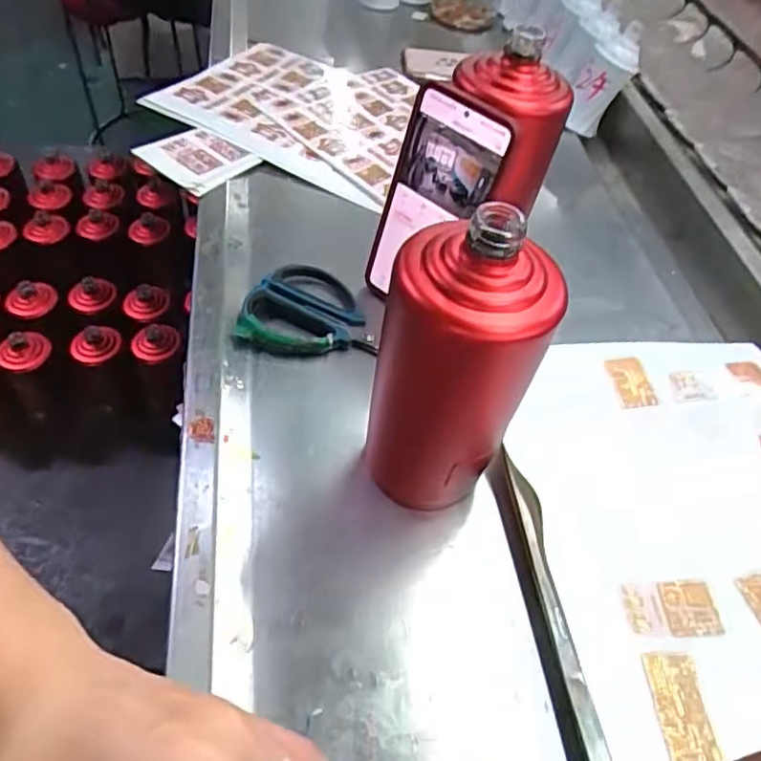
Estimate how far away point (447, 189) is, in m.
0.471
